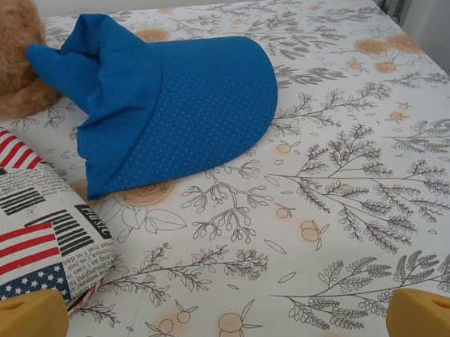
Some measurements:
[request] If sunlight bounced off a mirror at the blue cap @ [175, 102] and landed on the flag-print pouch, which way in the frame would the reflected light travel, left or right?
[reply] Left
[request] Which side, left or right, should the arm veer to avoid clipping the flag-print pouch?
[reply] Right
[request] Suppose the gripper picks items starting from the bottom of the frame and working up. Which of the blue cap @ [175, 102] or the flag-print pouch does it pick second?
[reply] The blue cap
